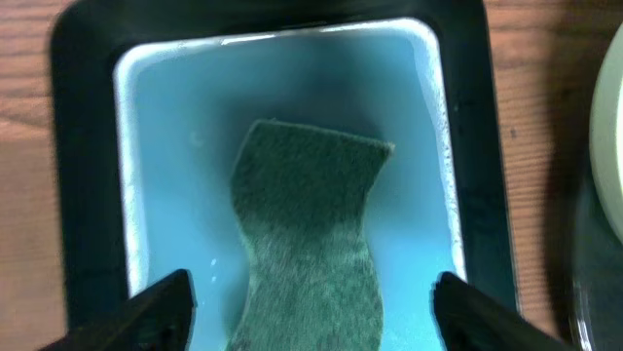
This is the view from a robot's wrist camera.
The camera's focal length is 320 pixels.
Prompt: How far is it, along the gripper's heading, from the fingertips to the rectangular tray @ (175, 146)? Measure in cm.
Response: Looks like 9.2 centimetres.

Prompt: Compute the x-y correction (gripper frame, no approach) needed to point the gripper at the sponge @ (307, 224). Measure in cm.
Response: You'd move 0.3 centimetres to the left and 2.5 centimetres down.

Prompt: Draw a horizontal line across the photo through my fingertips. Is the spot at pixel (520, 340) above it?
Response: Nope.

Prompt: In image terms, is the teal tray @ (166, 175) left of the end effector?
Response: Yep.

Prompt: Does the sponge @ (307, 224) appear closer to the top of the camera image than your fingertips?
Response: Yep.

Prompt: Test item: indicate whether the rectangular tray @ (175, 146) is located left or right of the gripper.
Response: Going by the photo, left.

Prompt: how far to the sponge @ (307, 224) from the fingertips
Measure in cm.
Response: Distance is 7.3 centimetres.

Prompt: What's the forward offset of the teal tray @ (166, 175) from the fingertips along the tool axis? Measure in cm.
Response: Estimated 8.4 centimetres.

